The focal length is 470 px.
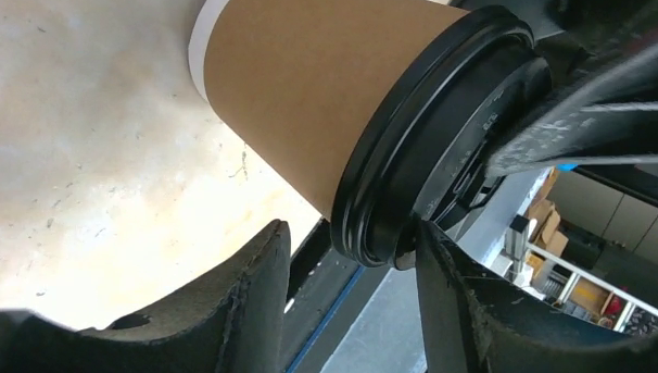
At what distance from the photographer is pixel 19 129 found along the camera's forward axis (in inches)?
5.57

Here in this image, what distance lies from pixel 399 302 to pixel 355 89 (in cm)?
41.2

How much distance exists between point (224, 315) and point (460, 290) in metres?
0.04

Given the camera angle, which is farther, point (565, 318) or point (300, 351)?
point (300, 351)

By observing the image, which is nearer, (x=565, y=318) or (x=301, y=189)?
(x=565, y=318)

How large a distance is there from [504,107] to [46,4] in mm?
133

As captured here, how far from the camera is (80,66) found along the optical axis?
5.75 inches

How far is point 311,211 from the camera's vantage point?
0.29 metres

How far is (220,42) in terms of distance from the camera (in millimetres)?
158

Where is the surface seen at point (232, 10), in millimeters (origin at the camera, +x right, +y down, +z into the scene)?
(-32, -59, 157)

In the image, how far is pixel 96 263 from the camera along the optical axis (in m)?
0.18

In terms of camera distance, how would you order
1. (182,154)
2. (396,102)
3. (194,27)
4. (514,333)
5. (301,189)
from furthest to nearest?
1. (182,154)
2. (194,27)
3. (301,189)
4. (396,102)
5. (514,333)

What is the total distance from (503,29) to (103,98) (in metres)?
0.13

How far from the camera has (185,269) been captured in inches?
8.94

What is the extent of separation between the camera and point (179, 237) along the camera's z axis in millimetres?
214

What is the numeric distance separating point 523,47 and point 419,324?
53.5 cm

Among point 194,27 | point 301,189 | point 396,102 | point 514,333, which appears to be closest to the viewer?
point 514,333

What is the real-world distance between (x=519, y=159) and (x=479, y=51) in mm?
48

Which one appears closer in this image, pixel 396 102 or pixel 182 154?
pixel 396 102

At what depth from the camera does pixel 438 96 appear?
118 mm

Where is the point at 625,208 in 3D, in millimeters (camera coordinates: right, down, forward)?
(2679, 196, 4087)

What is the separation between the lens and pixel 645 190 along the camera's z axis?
396.3cm

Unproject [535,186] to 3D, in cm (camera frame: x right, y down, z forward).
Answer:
(38.5, 0.0, 85.4)
